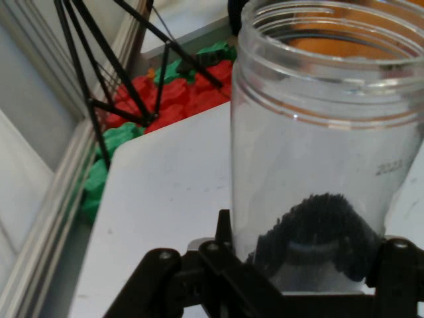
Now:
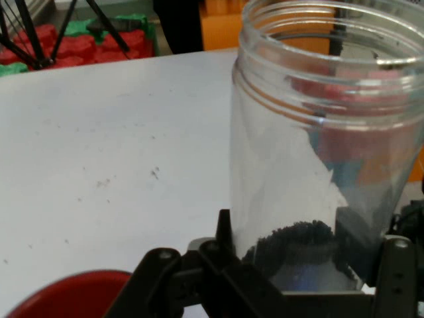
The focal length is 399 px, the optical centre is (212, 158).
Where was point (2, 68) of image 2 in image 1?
[116, 131]
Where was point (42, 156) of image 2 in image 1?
[183, 225]
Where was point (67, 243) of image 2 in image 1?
out of view
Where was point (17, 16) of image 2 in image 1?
[113, 75]
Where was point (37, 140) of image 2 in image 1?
[174, 208]
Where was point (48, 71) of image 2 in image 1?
[160, 131]
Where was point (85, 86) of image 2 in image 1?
[198, 140]
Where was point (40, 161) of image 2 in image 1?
[183, 231]
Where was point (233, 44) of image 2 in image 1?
hidden
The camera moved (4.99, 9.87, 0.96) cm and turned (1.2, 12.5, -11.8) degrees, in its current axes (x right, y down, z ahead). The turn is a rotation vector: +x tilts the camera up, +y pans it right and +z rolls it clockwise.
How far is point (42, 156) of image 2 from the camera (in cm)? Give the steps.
Same point in image 1: (183, 225)
Lens distortion: small
Corrected for the turn = (183, 225) rotated by (-1.2, -12.5, 11.8) degrees = (78, 220)
Parallax in y = 220 − 156 = 64 px
Pixels from centre = 220 − 158 = 62 px
Depth = (focal length × move down − pixels from centre × move ahead) ÷ parallax = (399 × 9.87 − 62 × 0.96) ÷ 64 = (3938.13 − 59.52) ÷ 64 = 3878.61 ÷ 64 = 60.6 cm
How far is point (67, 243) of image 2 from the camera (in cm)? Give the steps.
Same point in image 1: out of view, so can't triangulate
Depth ≈ 46.2 cm
